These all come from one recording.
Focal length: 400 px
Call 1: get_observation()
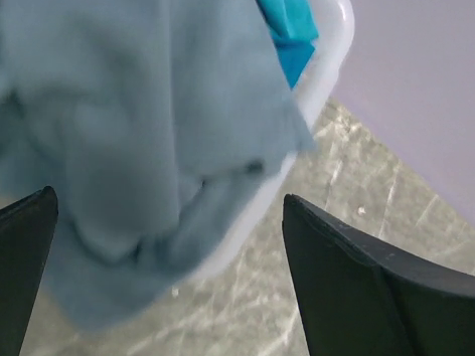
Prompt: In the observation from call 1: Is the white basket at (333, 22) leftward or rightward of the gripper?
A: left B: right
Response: B

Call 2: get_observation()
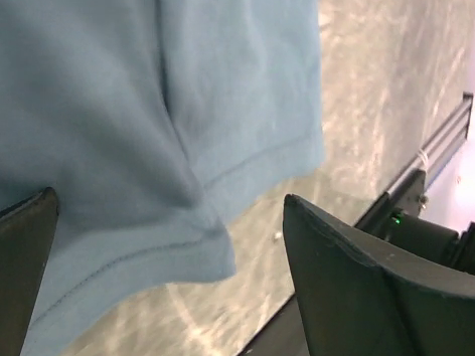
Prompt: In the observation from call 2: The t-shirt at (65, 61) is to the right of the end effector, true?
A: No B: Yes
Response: A

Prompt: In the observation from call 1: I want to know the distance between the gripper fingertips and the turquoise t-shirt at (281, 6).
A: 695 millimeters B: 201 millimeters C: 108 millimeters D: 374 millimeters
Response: B

